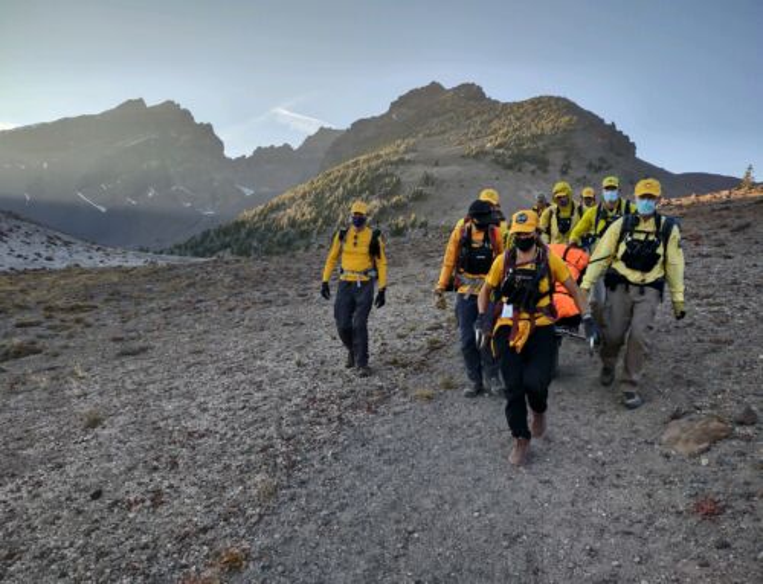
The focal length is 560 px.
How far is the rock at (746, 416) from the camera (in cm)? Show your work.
Opposite edges: (734, 419), (759, 419)
Real size ≈ 27.9 cm
Size in the image = 759 - 734 = 25 px
Depth = focal length · real size / size in the image = 560 · 27.9 / 25 = 625.0 cm
